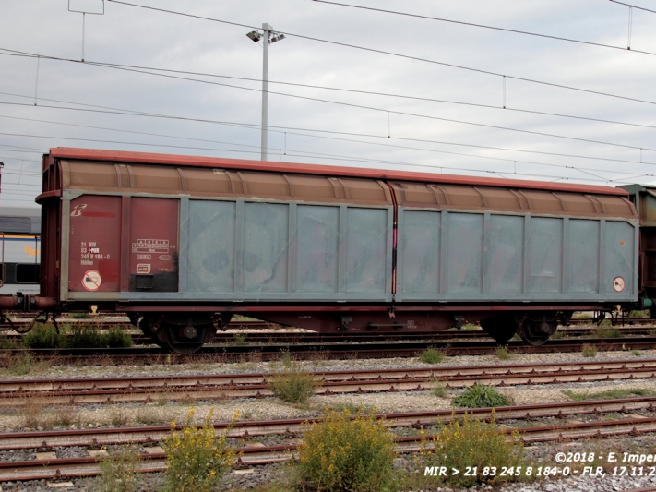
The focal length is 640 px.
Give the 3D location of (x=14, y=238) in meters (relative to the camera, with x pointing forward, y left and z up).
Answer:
(20.79, 10.23, 0.24)

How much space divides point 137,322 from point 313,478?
8115mm

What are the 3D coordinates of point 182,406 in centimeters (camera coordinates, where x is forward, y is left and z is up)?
(855, 195, -215)

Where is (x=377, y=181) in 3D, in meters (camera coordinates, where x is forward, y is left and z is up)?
(13.50, -1.06, 1.37)

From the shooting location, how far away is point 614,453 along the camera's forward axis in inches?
271

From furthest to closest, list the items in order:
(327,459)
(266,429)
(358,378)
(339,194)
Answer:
(339,194) → (358,378) → (266,429) → (327,459)

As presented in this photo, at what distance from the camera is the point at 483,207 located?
13951mm

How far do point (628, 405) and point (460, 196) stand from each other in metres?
5.85

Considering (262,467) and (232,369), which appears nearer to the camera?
(262,467)

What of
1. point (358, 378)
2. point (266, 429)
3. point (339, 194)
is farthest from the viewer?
point (339, 194)

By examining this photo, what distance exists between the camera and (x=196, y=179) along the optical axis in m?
12.0

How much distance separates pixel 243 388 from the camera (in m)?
9.56

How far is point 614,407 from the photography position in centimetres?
913

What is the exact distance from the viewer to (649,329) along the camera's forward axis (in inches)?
763

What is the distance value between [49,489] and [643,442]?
6.51 m

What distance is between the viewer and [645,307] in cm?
1590

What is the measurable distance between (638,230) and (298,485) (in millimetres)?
12670

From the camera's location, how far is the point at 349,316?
13.1 metres

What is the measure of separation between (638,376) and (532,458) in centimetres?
608

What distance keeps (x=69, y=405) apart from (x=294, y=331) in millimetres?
9761

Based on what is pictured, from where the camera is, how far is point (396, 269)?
13.2 meters

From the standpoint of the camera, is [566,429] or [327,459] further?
[566,429]

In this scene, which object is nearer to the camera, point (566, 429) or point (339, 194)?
point (566, 429)
